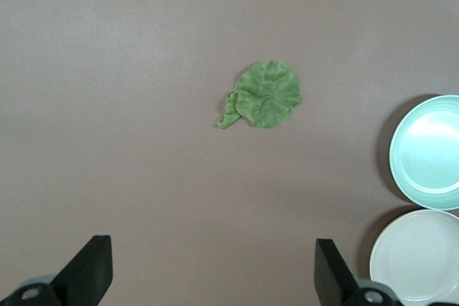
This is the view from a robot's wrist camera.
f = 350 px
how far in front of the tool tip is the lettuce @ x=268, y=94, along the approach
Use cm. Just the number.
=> 42.5
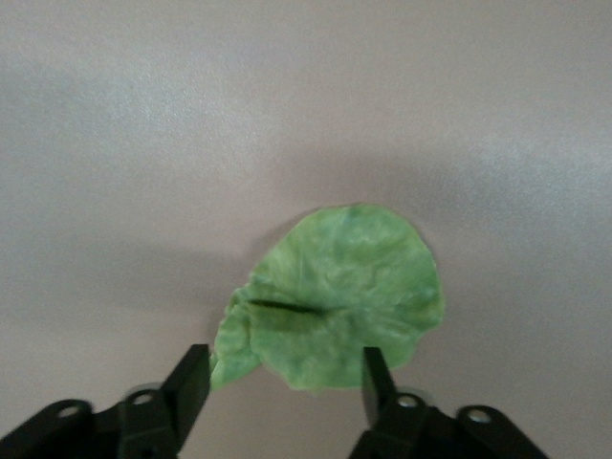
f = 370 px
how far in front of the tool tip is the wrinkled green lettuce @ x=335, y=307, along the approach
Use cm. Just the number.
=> 5.0
